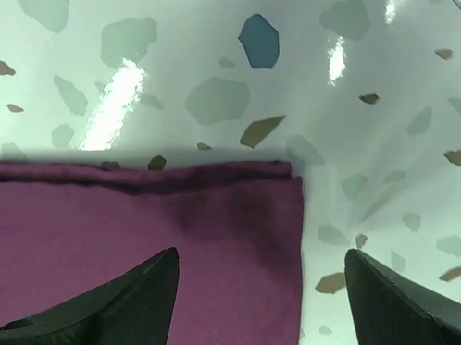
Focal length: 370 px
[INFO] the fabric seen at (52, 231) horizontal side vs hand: left
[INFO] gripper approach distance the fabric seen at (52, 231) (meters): 0.014
